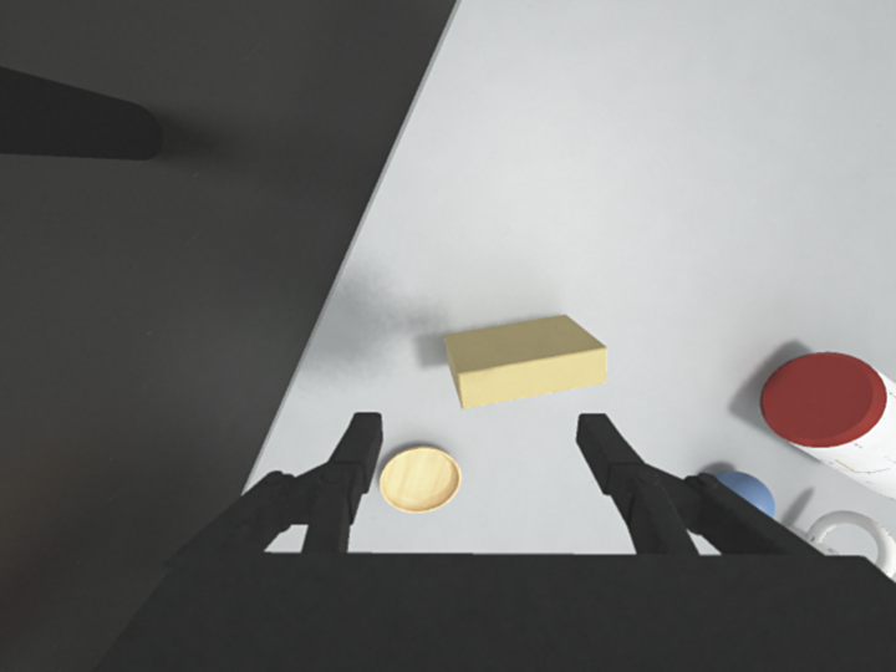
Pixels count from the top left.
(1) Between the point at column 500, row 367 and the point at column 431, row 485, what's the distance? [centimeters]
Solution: 13
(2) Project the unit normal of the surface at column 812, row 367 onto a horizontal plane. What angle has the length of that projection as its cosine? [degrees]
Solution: 0
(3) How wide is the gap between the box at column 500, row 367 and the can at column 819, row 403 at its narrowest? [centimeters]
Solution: 15
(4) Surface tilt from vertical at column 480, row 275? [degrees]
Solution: 90
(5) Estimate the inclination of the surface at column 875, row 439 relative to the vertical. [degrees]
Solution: 82
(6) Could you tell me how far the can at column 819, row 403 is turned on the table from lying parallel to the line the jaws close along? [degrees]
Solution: 30
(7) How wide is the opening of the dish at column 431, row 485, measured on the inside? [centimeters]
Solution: 5
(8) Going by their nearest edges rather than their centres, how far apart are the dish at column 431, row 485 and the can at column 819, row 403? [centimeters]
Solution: 22
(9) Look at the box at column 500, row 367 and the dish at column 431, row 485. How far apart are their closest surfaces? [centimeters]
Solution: 6
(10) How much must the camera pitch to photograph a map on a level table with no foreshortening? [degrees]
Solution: 24
